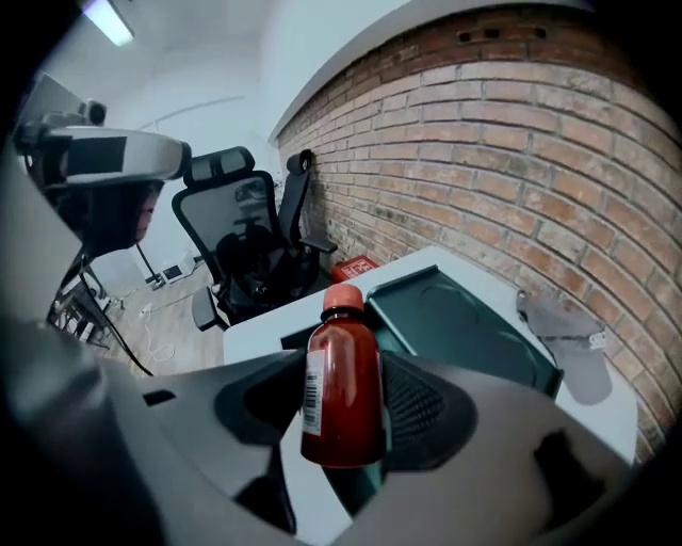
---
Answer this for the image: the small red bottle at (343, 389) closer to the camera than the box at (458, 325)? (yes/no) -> Yes.
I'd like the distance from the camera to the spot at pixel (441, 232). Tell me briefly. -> Maybe 44.9 cm.
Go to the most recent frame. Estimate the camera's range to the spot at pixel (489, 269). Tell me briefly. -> Depth: 35.1 cm.
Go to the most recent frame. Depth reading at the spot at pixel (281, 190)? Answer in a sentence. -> It's about 156.2 cm away.
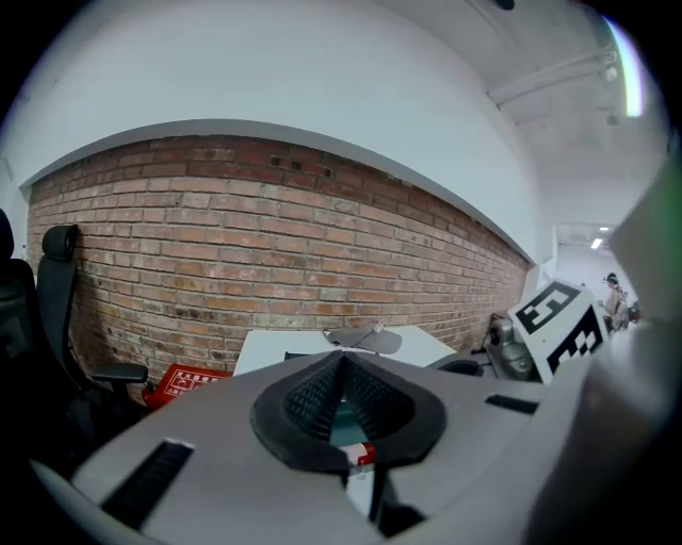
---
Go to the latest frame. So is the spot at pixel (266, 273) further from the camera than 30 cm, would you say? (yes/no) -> Yes.
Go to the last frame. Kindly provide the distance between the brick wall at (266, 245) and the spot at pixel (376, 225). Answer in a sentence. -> That's roughly 43.5 cm.
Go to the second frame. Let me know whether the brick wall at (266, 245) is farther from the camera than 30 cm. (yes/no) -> Yes.
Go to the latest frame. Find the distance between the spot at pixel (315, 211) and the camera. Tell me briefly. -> About 55.8 cm from the camera.
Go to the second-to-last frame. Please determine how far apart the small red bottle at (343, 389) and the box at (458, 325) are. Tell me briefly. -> Just about 16.8 cm.
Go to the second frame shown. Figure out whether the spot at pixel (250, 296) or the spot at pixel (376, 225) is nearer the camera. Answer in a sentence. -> The spot at pixel (250, 296) is nearer the lens.
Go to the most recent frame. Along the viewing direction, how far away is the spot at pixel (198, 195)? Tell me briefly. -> Roughly 41.7 cm.
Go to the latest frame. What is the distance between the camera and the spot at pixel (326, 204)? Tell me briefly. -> About 56.6 cm from the camera.
